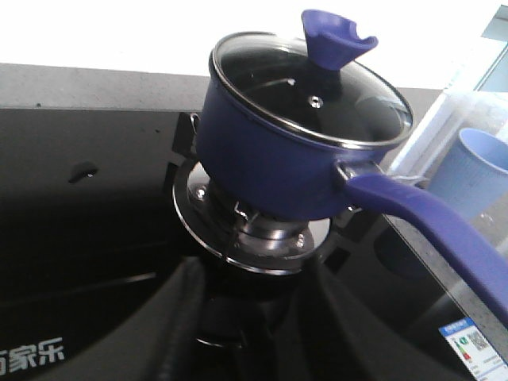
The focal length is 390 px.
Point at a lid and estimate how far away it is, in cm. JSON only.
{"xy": [329, 102], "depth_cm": 27.6}
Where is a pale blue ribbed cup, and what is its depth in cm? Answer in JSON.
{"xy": [470, 178], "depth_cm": 42.3}
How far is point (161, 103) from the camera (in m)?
0.497
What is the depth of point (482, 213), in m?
0.522
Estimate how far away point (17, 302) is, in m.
0.266
